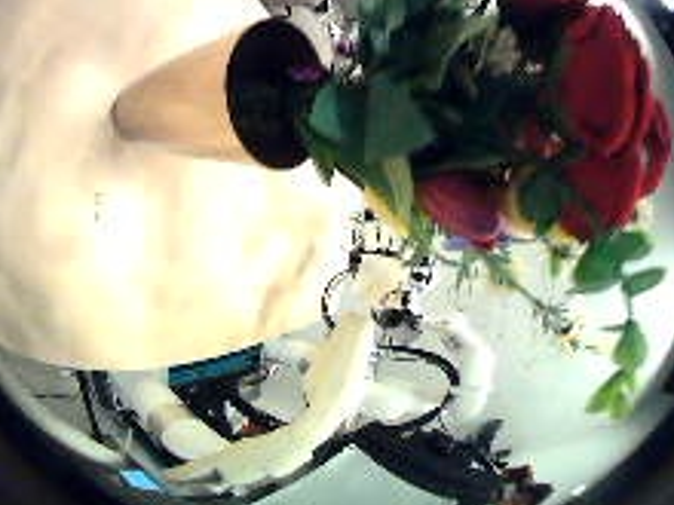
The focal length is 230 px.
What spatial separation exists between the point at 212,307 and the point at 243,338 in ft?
0.495

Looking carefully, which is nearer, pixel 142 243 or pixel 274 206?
pixel 142 243

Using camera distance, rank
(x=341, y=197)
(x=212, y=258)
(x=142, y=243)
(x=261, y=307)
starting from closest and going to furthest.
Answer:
(x=142, y=243) → (x=212, y=258) → (x=261, y=307) → (x=341, y=197)

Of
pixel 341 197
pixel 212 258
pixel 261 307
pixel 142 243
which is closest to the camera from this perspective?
pixel 142 243

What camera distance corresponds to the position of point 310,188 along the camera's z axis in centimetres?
67.6

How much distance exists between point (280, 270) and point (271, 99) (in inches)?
21.56

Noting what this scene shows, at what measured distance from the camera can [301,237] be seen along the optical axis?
2.314 ft

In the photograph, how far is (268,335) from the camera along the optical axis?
682 mm

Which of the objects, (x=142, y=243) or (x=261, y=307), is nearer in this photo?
(x=142, y=243)

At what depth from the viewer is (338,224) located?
36.22 inches

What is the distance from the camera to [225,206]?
0.425m

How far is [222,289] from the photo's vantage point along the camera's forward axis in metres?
0.485

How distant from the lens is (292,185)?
59.3 centimetres

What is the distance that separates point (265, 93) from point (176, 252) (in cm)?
33.7

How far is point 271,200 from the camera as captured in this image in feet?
1.762

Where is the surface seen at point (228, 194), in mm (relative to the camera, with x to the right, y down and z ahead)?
(-211, -98, 421)

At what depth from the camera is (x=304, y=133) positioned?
13.4cm

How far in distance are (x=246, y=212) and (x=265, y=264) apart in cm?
15.5

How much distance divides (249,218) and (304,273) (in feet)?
1.081

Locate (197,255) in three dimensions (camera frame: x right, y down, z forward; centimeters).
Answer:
(-25.1, 2.5, 40.7)

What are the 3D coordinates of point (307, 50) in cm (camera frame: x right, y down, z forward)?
(-2.3, -13.5, 11.7)

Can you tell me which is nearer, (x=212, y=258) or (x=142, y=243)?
(x=142, y=243)

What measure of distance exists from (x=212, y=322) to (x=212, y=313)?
2.3cm
